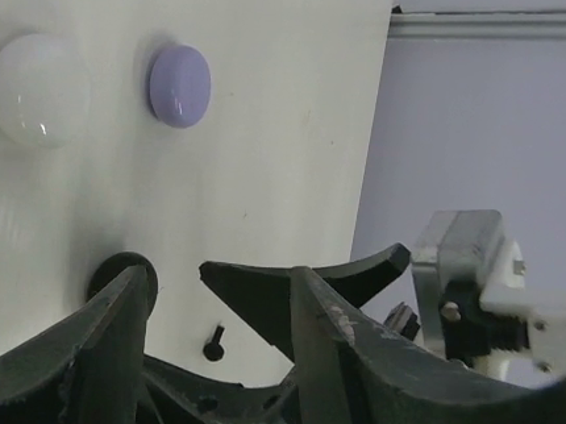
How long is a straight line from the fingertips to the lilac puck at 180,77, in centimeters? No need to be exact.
18 centimeters.

